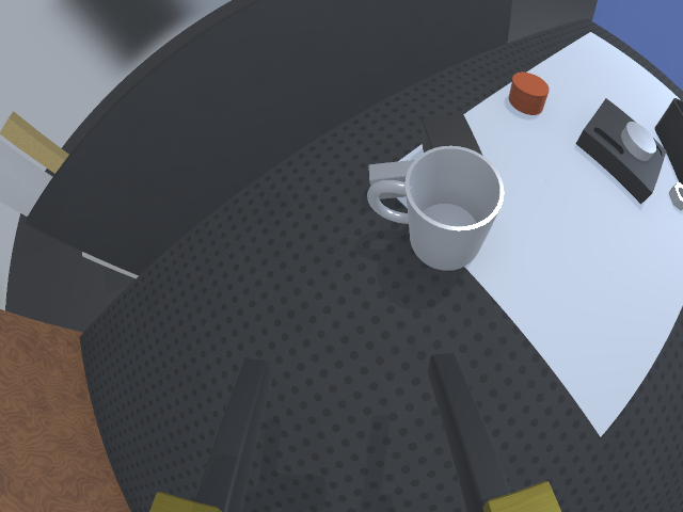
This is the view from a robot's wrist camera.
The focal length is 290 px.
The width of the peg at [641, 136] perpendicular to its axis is 5.2 cm.
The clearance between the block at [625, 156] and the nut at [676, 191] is 3.5 cm.
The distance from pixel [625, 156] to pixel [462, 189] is 24.3 cm.
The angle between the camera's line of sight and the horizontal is 65 deg.
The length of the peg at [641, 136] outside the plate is 1.7 cm.
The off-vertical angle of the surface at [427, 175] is 0 deg.
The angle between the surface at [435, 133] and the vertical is 90 deg.
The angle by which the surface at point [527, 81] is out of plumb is 90 deg.
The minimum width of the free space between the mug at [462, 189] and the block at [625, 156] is 19.5 cm.
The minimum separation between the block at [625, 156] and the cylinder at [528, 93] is 6.4 cm.
